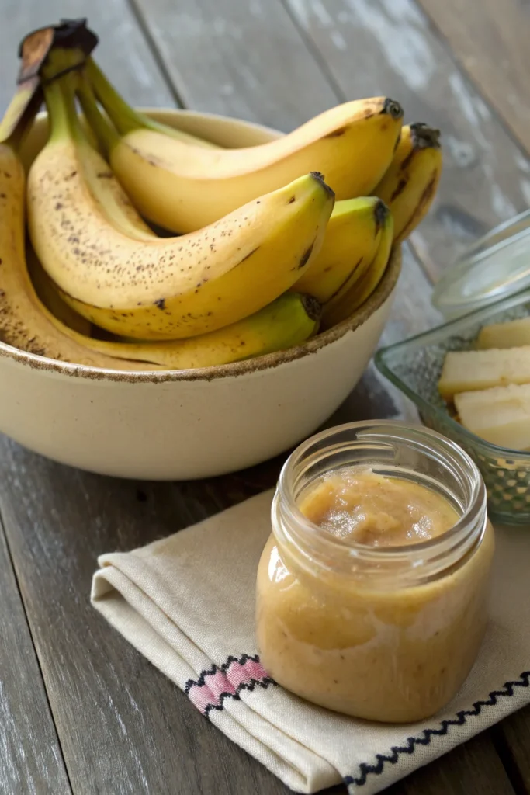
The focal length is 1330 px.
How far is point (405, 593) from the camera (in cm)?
43.6
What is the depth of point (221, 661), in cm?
48.3
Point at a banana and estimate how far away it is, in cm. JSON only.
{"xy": [252, 168], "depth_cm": 54.9}
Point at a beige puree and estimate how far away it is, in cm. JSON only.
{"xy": [366, 612], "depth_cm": 43.6}
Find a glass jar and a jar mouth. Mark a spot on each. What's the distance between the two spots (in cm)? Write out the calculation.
Glass jar: pixel (371, 590), depth ≈ 43.6 cm
Jar mouth: pixel (382, 463), depth ≈ 49.2 cm
Difference across the image ≈ 4.0 cm
Depth difference = 49.2 - 43.6 = 5.6 cm
Distance = √(difference across the image² + depth difference²) = √(4.0² + 5.6²) = 6.9 cm
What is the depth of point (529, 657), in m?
0.477
